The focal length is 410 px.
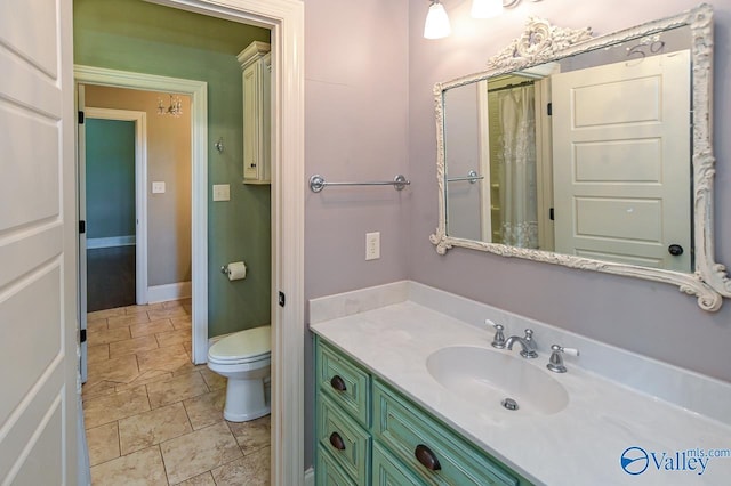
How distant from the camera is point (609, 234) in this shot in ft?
3.94

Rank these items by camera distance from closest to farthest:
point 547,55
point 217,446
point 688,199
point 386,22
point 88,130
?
point 688,199 → point 547,55 → point 386,22 → point 217,446 → point 88,130

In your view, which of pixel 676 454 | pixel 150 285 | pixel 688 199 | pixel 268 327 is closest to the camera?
pixel 676 454

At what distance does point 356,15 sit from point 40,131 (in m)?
1.28

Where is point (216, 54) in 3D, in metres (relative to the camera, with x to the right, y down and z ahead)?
(-1.09, -1.38, 3.01)

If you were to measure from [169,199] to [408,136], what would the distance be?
12.0 ft

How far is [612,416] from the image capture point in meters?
1.01

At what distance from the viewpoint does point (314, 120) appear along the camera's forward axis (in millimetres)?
1624

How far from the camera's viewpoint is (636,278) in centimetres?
114

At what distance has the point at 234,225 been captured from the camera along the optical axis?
3.23 meters

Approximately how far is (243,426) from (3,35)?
2179mm

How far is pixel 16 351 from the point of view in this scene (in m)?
0.75

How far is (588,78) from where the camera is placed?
1223 millimetres

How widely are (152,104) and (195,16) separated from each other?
6.56ft

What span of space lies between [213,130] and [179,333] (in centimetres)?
187

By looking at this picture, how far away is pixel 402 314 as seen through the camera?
1.77m

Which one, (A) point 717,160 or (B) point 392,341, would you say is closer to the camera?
(A) point 717,160

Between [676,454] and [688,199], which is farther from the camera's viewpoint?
[688,199]

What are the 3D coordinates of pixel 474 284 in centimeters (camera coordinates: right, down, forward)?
(43, 17, 164)

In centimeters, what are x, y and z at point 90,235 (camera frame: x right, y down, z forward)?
(-500, -14, 749)

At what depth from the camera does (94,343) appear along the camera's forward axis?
3451mm

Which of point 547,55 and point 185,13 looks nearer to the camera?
point 547,55

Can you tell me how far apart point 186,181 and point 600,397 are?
15.2 ft
